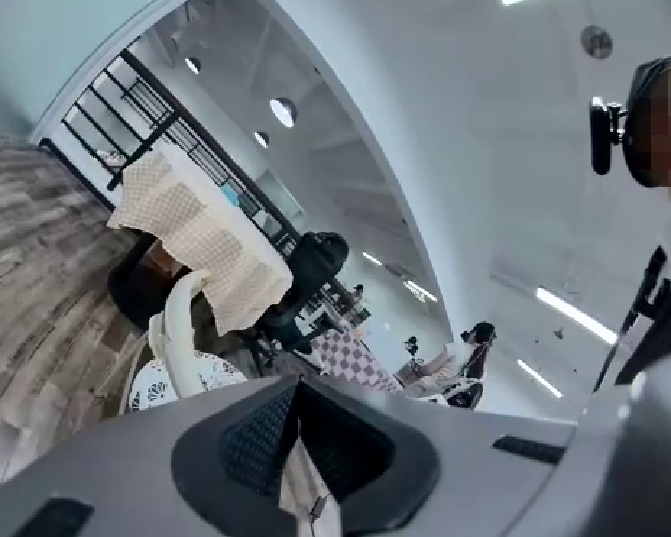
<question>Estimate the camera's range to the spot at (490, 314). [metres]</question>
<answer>4.721 m</answer>
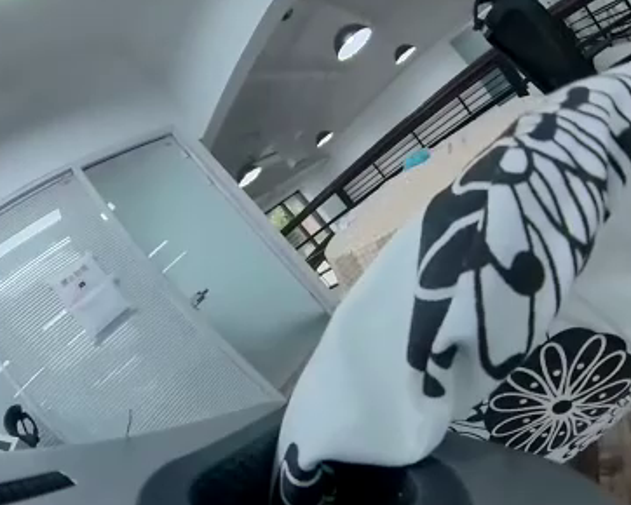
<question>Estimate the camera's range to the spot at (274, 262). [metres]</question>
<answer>2.389 m</answer>
